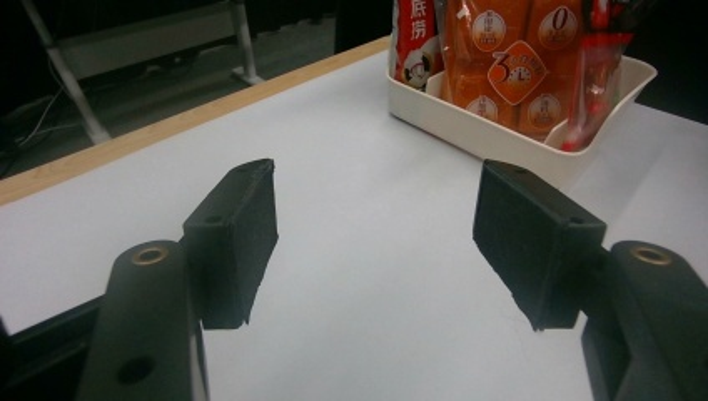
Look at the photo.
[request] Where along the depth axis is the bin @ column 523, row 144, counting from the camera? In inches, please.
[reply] 12.8
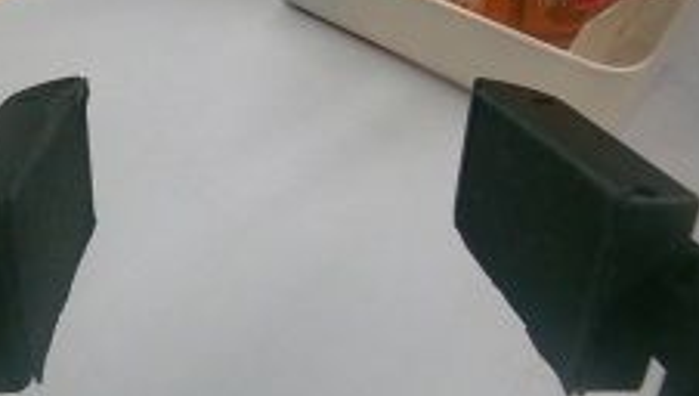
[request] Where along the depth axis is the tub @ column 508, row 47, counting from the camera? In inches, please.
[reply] 13.7
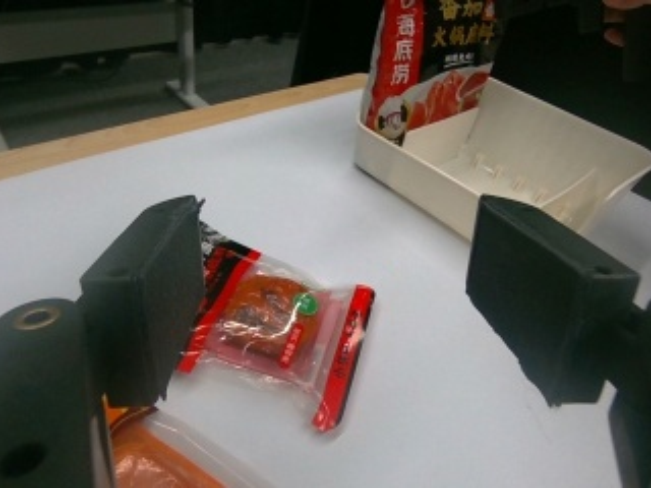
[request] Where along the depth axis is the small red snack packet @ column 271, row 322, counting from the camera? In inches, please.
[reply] 10.8
